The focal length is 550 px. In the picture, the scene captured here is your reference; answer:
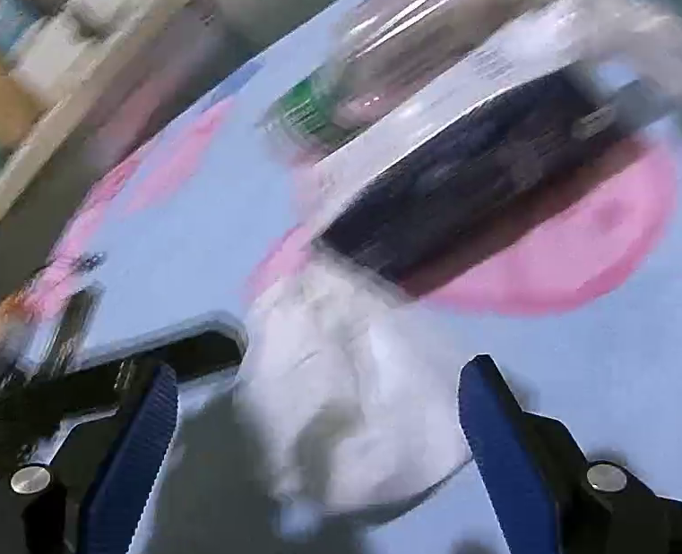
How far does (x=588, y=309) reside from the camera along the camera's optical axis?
168 millimetres

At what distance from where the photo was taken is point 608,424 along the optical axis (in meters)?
0.146

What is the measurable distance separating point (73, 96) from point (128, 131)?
11.5cm

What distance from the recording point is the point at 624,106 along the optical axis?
0.193 m

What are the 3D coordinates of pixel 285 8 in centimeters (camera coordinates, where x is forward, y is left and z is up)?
(76.5, 8.2, 40.6)

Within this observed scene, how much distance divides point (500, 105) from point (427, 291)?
83mm

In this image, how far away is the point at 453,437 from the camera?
0.182m

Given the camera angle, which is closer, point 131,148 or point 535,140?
point 535,140

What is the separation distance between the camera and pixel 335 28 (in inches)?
18.27

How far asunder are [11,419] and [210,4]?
76.4 cm

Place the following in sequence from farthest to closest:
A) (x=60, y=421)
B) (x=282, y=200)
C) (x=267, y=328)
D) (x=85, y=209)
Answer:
(x=85, y=209), (x=282, y=200), (x=267, y=328), (x=60, y=421)

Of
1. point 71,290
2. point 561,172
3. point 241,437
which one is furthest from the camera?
point 71,290

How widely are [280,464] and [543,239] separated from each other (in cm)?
14.2

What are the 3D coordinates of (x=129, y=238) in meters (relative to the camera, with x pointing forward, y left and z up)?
(0.543, 0.219, 0.038)

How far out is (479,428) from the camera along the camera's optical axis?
10.7 centimetres

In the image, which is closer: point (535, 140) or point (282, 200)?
point (535, 140)

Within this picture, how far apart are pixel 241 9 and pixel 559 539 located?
0.837 meters

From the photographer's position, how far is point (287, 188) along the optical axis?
354 mm

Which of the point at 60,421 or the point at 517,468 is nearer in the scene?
the point at 517,468

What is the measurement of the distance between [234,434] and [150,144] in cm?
59.5

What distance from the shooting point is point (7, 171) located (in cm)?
88.4

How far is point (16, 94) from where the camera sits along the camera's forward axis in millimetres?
1263

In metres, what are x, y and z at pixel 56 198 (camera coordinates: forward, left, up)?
(0.917, 0.525, 0.139)
